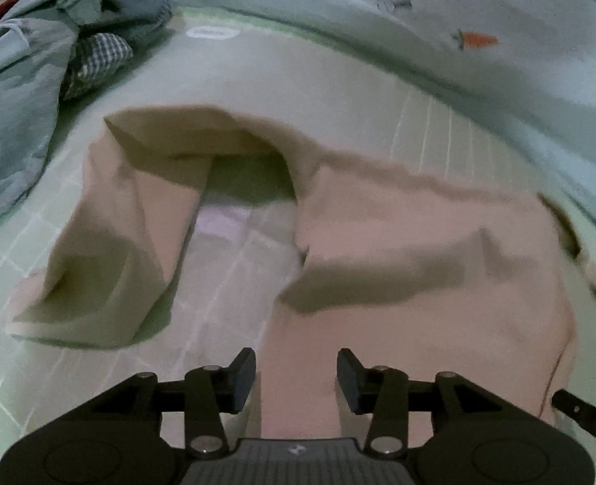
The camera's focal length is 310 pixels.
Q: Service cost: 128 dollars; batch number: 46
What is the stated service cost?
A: The stated service cost is 128 dollars.
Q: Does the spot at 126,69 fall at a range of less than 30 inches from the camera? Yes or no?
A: yes
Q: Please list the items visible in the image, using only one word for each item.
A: Garment, sheet, gripper, clothes
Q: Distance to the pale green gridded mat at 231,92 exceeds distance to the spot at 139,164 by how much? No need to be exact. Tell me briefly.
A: Depth difference is 4 inches.
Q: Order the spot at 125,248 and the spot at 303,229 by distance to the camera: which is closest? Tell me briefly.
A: The spot at 125,248, by the look of it.
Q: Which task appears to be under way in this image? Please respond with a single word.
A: Folding
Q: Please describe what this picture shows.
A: A black robotic gripper is positioned above a beige garment spread on a pale green surface with a grid pattern, with other fabrics lying near the upper edges.
